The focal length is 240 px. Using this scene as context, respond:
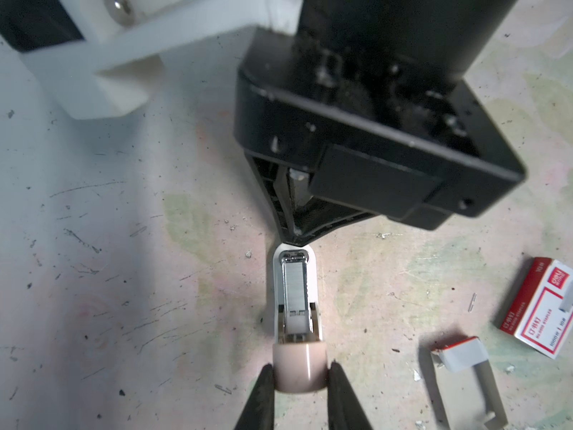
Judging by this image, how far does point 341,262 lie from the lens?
15.8cm

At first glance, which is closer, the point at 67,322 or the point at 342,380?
the point at 342,380

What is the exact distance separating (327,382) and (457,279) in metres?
0.122

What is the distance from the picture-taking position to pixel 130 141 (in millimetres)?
170

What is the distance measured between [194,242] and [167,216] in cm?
2.4

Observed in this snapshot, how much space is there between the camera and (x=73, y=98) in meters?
0.079

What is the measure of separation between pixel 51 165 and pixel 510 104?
307mm

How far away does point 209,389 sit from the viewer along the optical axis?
6.25 inches

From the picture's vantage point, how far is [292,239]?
14.0 cm

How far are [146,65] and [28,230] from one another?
163mm

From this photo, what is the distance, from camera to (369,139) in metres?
0.049

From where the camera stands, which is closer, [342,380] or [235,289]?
[342,380]

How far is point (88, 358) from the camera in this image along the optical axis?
165 millimetres

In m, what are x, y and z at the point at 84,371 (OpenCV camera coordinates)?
(-0.137, 0.099, 0.165)

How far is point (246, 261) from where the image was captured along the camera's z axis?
16.2cm

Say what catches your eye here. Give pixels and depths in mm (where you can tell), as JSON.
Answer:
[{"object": "clear tray", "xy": [467, 391]}, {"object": "red-and-white box", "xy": [545, 309], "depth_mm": 136}, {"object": "loose staple", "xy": [472, 302], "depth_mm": 151}, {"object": "stapler", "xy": [296, 297]}]

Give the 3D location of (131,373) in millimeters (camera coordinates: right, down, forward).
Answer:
(-104, 100, 162)
